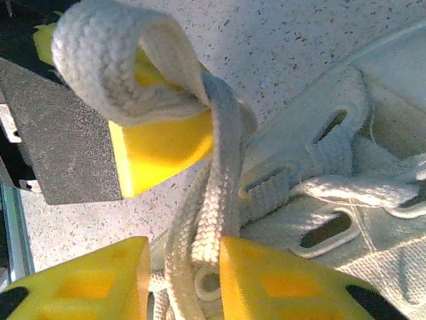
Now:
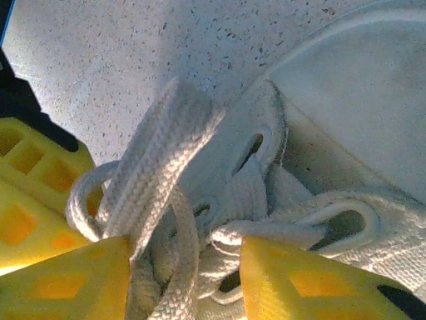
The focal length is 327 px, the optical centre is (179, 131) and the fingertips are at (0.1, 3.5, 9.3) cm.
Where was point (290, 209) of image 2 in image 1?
[383, 168]
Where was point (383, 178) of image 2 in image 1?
out of view
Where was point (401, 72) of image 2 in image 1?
out of view
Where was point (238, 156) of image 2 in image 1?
[318, 128]
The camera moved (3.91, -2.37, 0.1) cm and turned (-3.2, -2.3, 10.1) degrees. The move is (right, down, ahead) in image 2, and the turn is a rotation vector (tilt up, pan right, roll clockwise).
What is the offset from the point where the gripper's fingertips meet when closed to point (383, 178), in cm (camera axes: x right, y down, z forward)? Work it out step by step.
Match in image 1: out of view, so can't triangulate
Depth by eye ≈ 8.2 cm
Right of the camera = (x − centre x) × depth / focal length = (383 − 179) × 8.2 / 327 = 5.1 cm
Down from the camera = (y − centre y) × depth / focal length = (178 − 131) × 8.2 / 327 = 1.2 cm
Offset = (right, down, depth) − fingertips = (5.1, 1.2, 8.2) − (0.1, 3.5, 9.3) = (5.0, -2.3, -1.1) cm
Is that point where the fingertips would close? no
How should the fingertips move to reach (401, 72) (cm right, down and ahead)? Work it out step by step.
Match in image 1: out of view, so can't triangulate
Depth by eye ≈ 8.0 cm
Right of the camera = (x − centre x) × depth / focal length = (401 − 179) × 8.0 / 327 = 5.4 cm
Down from the camera = (y − centre y) × depth / focal length = (72 − 131) × 8.0 / 327 = -1.4 cm
Offset = (right, down, depth) − fingertips = (5.4, -1.4, 8.0) − (0.1, 3.5, 9.3) = (5.3, -4.9, -1.3) cm
Is that point where the fingertips would close? no
